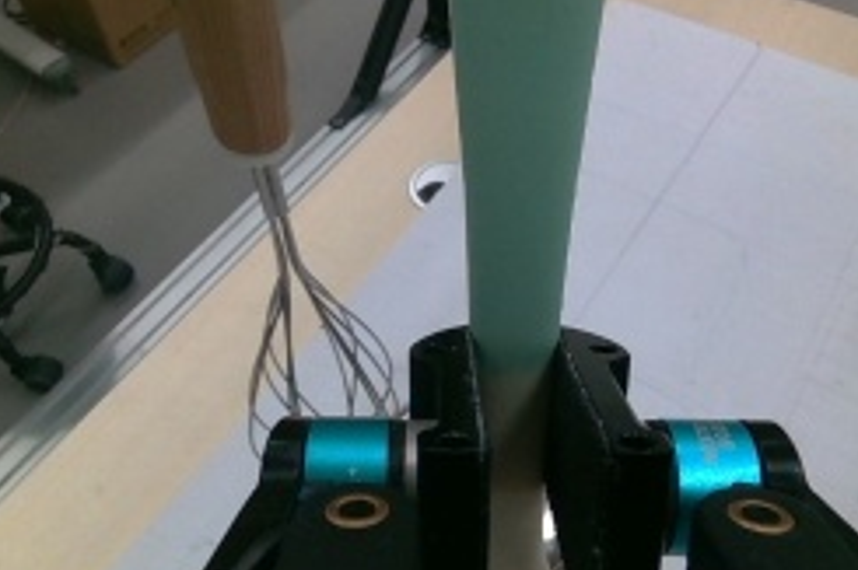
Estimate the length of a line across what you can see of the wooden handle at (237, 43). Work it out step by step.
Physical span ≈ 1.6 cm
Edges: (187, 51), (277, 37)
Apparent span = √((277 − 187)² + (51 − 37)²) = 91 px
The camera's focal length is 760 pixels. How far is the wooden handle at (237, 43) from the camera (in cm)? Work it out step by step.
Distance = focal length × physical span ÷ apparent span = 760 × 1.6 ÷ 91 = 13.4 cm
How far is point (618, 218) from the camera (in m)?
0.51
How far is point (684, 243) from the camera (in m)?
0.49
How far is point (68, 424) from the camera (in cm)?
112.7
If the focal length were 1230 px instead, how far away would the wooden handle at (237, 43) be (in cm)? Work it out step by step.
Distance = focal length × physical span ÷ apparent span = 1230 × 1.6 ÷ 91 = 21.6 cm
